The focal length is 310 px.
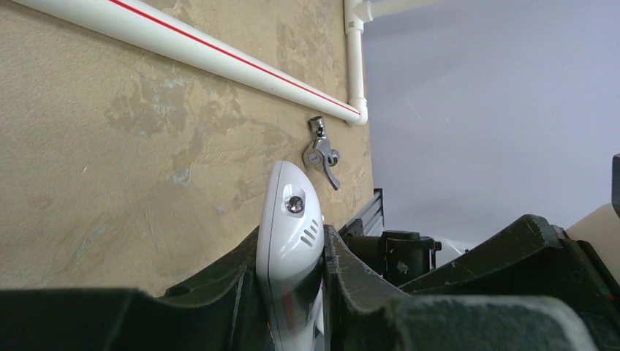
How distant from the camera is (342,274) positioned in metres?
0.09

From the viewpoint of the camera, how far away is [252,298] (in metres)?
0.09

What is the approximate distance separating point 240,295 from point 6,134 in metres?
0.14

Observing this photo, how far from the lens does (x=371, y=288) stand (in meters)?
0.08

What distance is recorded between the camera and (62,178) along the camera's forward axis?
157mm

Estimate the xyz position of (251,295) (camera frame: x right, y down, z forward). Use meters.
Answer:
(-0.018, 0.032, 0.087)

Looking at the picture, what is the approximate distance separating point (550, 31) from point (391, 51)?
309 mm

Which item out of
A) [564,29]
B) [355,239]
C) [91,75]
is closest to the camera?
[91,75]

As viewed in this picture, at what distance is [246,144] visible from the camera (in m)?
0.30

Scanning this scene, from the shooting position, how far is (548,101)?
630 millimetres

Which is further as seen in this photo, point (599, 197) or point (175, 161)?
point (599, 197)

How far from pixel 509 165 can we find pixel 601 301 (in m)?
0.63

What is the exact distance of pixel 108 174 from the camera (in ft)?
0.59

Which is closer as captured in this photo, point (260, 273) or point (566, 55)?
point (260, 273)

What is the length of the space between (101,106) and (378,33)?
0.69m

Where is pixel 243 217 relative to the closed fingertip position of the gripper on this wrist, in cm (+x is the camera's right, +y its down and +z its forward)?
(-5.8, 1.2, 14.2)

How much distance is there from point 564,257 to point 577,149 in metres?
0.64

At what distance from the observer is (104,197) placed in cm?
17.6

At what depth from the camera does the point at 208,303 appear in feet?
0.19

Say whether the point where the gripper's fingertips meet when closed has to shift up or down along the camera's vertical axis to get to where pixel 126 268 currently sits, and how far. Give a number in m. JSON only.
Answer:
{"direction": "down", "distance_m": 0.030}

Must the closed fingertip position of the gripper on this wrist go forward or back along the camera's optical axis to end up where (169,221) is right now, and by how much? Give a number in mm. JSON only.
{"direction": "forward", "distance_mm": 68}

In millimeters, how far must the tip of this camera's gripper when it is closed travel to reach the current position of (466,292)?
97

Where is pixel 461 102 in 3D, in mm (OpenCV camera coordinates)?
(325, -169, 693)

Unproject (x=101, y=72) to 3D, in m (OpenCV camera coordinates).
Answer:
(-0.121, -0.060, 0.176)

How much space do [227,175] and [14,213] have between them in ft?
0.48

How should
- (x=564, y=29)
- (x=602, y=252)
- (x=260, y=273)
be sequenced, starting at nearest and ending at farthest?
(x=260, y=273) < (x=602, y=252) < (x=564, y=29)

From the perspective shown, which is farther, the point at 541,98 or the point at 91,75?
the point at 541,98
